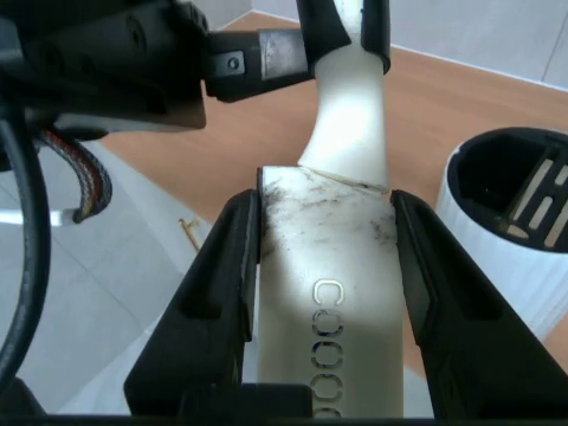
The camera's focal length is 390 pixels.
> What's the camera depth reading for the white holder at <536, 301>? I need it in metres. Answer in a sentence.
The white holder at <536, 301> is at a depth of 0.310 meters.
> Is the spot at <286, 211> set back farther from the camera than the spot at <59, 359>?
nope
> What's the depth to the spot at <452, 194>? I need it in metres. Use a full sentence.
The camera's distance to the spot at <452, 194> comes out to 0.321 meters.
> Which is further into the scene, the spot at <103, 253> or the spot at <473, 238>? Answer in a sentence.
Between the spot at <103, 253> and the spot at <473, 238>, the one lying at greater depth is the spot at <103, 253>.
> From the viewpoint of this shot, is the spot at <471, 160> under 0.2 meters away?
nope
